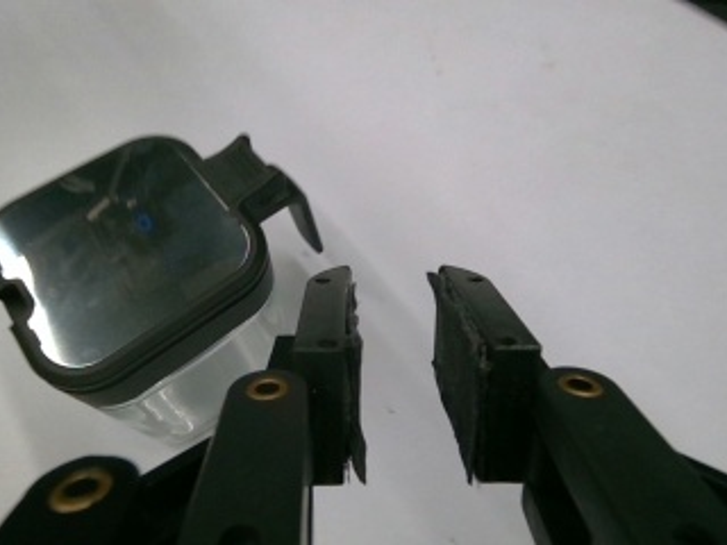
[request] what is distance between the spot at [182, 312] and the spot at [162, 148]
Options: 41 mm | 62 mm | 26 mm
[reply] 62 mm
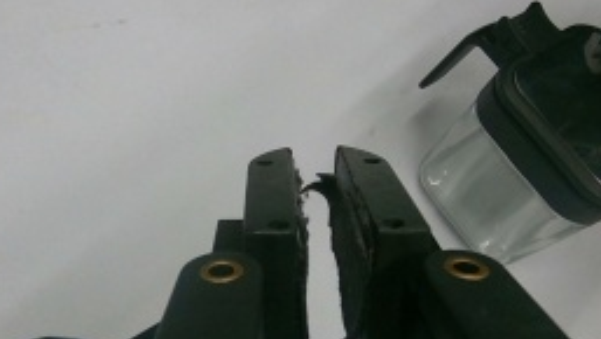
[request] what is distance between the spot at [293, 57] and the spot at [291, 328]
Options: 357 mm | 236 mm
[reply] 236 mm
